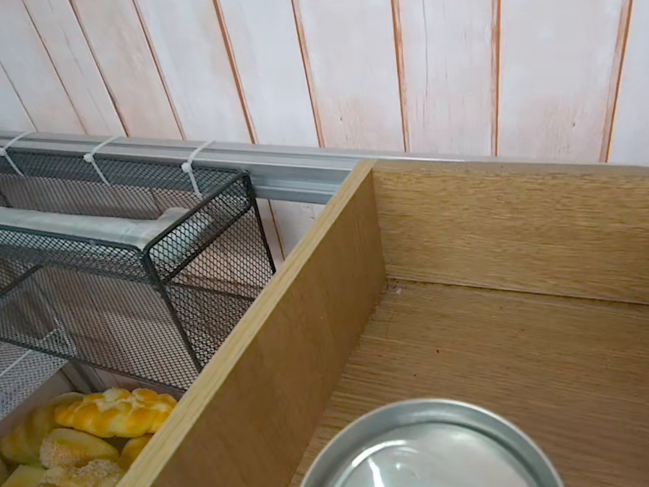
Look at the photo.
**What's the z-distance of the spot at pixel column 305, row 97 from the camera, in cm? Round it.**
41cm

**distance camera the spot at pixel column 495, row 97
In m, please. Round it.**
0.34m

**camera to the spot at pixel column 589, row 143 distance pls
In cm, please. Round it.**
32cm

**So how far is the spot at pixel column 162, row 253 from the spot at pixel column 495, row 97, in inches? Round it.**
9in

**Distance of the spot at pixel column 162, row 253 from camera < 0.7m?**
yes

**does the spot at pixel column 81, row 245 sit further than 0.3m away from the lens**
yes

